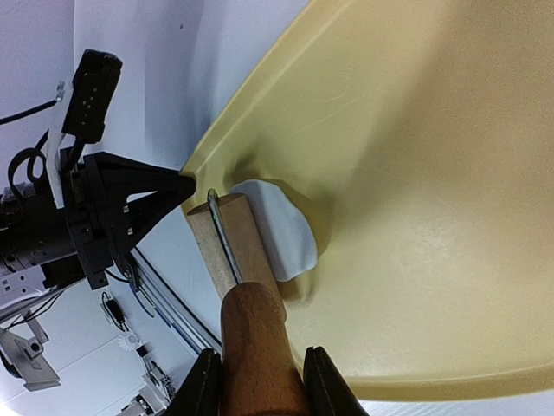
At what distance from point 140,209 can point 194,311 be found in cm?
18.0

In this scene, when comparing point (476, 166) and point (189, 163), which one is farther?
point (189, 163)

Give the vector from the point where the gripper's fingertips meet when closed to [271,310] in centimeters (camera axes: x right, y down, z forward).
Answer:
(-0.2, -1.4, 1.0)

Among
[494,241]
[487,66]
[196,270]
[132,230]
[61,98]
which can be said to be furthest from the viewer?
[196,270]

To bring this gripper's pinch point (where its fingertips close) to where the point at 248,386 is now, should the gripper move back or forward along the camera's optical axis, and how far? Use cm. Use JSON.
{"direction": "back", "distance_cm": 2.8}

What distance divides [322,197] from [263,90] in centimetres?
6.3

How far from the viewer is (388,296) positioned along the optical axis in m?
0.145

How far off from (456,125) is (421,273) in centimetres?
7.0

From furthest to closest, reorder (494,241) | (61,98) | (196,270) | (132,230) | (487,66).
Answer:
(196,270) > (132,230) > (61,98) > (494,241) > (487,66)

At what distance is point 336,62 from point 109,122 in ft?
0.969

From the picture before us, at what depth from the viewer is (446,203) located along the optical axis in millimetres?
108

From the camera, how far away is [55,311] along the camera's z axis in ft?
3.743

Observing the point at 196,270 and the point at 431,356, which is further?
the point at 196,270

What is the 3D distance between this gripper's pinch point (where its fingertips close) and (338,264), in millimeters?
78

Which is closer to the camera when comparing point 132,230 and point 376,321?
point 376,321

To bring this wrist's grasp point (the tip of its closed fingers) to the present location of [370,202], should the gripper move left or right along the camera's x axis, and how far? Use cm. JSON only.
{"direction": "right", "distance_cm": 4.4}

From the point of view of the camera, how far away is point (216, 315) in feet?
1.000

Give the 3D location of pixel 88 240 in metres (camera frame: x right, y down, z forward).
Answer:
(-0.114, 0.020, 0.163)

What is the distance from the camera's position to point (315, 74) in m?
0.125

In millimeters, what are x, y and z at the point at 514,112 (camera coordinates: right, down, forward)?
(85, -34, 77)

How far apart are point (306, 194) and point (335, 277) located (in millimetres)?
51

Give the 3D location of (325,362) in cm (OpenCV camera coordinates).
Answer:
(1.5, 4.4, 7.7)

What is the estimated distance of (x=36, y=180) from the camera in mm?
157

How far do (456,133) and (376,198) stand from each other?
0.047m

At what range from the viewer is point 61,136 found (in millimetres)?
141

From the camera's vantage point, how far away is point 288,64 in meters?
0.131

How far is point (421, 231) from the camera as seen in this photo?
0.120 meters
